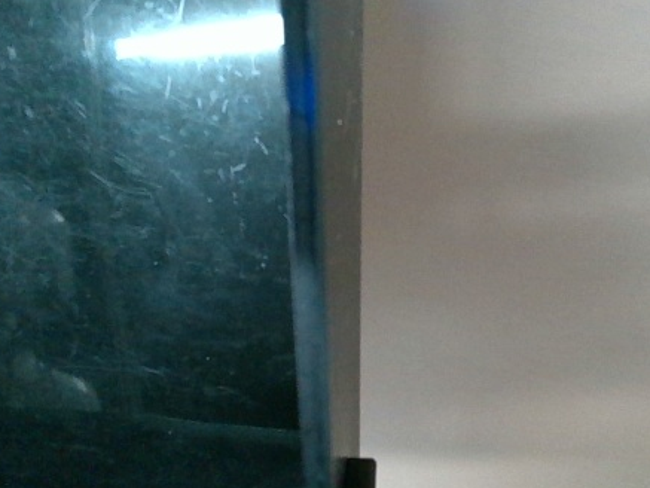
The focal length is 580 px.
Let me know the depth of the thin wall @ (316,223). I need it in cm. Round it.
9
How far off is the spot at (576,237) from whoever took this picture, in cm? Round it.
28
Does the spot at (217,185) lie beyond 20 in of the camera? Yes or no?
no
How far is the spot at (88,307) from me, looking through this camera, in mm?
217
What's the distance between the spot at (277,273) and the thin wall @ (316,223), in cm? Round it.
11
